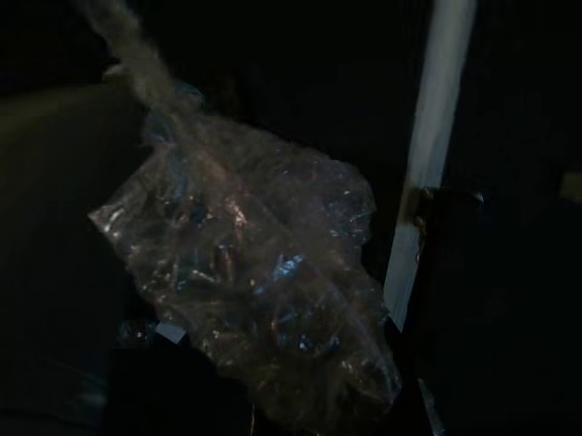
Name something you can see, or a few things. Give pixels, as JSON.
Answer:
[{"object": "crumpled clear plastic bag", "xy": [264, 292]}]

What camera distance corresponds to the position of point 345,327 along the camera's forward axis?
0.247ft

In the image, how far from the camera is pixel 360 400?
0.069 meters

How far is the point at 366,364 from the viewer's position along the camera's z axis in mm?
69

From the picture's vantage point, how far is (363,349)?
0.071 metres
